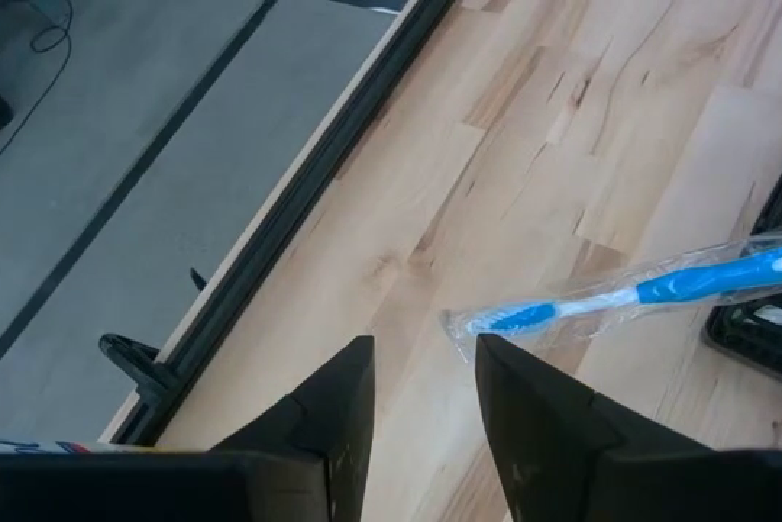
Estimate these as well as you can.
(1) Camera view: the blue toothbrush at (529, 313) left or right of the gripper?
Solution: right
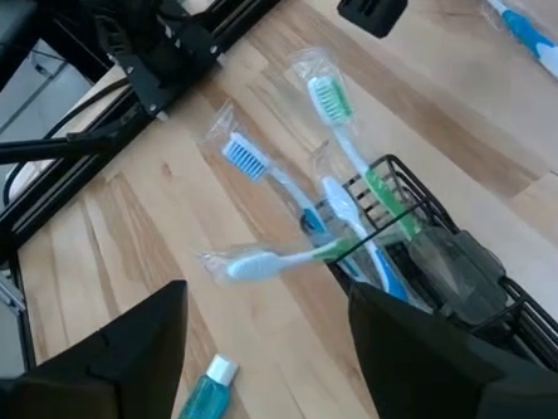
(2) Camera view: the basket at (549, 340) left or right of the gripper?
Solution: right
